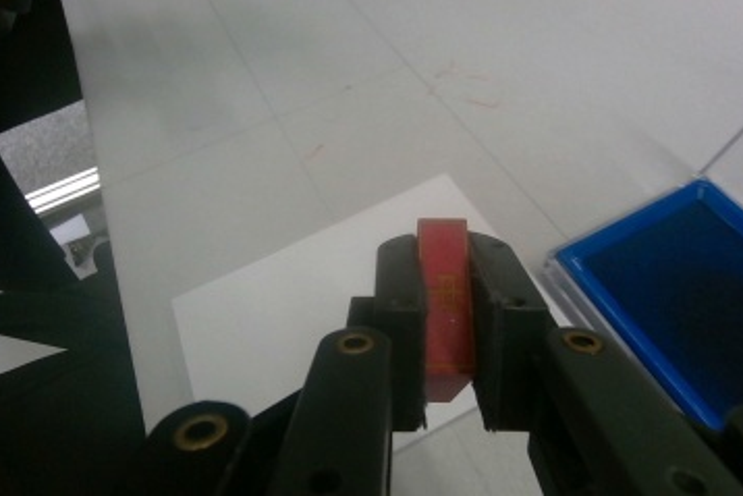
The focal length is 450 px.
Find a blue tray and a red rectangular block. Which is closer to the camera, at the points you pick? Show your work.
Blue tray: at (719, 306), depth ~ 17.3 cm
Red rectangular block: at (441, 233), depth ~ 10.4 cm
Compare the depths: 10.4 < 17.3
Closer to the camera: red rectangular block
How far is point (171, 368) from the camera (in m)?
0.194
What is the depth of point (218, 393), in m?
0.185
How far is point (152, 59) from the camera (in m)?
0.316
